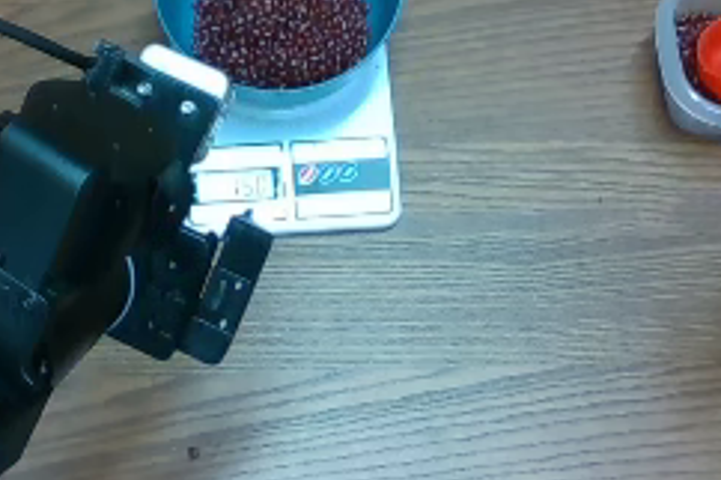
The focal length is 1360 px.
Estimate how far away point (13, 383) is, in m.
0.456
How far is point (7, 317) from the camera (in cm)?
47.4
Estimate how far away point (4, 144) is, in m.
0.458
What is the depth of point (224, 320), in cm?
61.6
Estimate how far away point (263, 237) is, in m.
0.606
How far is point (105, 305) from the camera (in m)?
0.549
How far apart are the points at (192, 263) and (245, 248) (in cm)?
3.1
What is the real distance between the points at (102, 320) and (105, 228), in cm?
7.7
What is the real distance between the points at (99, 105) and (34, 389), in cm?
10.5
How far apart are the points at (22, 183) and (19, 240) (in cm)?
2.0
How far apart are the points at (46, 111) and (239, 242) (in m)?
0.160
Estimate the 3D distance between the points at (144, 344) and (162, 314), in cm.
1.8
